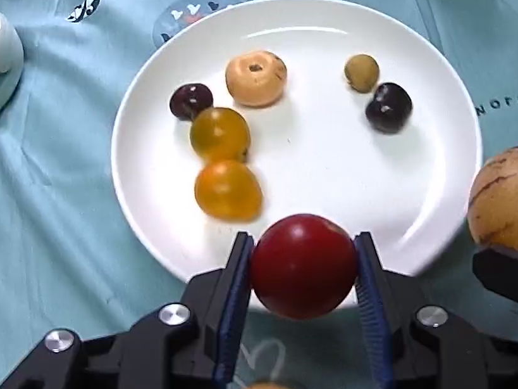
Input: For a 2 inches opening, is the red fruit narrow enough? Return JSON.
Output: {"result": true}
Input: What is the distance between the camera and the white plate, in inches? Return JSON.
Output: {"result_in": 11.3}
